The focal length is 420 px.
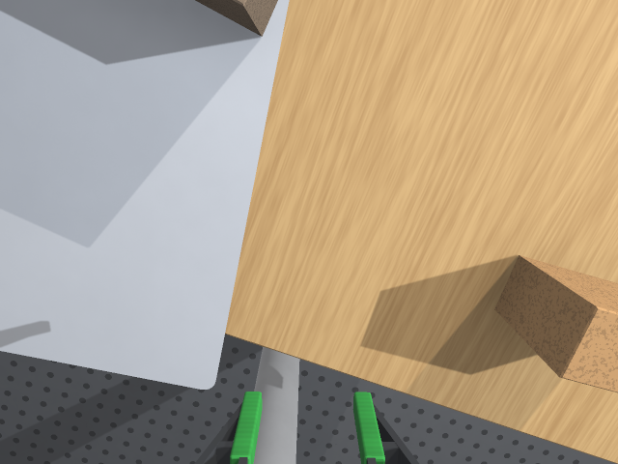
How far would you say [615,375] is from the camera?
213 millimetres

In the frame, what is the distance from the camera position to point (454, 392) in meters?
0.31

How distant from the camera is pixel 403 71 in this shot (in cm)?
24.9

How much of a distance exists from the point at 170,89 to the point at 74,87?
57 millimetres

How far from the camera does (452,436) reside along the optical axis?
124.8 centimetres

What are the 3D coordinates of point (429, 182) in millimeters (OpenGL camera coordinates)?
(77, 32, -267)

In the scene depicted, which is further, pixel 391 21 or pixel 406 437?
pixel 406 437

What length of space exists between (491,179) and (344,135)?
0.10 m

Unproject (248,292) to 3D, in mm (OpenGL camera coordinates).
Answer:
(-42, -42, -287)

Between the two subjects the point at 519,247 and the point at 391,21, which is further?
the point at 519,247

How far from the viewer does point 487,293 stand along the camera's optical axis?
0.943 ft

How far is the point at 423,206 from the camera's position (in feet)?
0.89

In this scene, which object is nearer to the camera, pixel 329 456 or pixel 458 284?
pixel 458 284

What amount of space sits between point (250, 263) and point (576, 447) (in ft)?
0.95

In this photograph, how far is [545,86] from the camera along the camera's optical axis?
0.25 m

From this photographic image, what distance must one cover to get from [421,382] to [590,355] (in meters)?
0.12

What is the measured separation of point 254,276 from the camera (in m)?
0.28

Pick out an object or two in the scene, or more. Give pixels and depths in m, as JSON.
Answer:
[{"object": "box", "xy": [565, 320], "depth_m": 0.221}]
